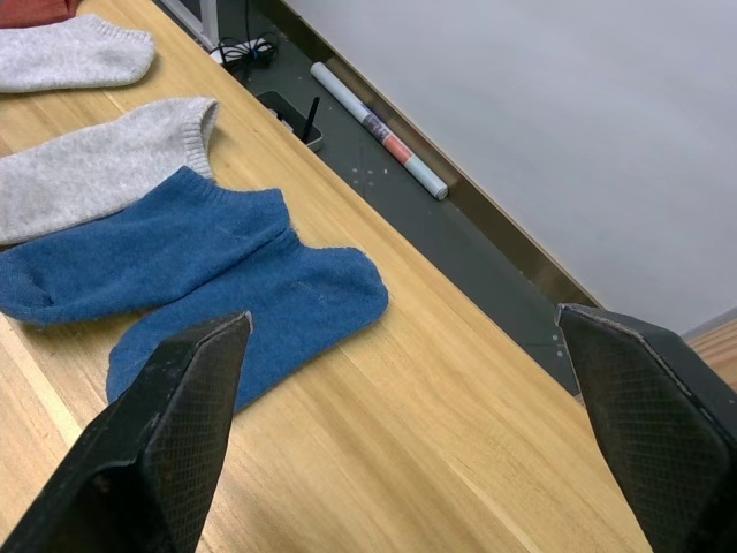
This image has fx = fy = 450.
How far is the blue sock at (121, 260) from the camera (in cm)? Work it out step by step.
Physical span: about 18.6 cm
Opposite edges: (8, 314), (271, 190)
Span in pixels = sqrt((271 - 8)^2 + (314 - 190)^2) = 291 px
Distance = focal length * physical span / span in pixels = 450 * 18.6 / 291 = 28.8 cm
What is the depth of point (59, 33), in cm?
39.5
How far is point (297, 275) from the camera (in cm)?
32.6
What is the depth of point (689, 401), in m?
0.063
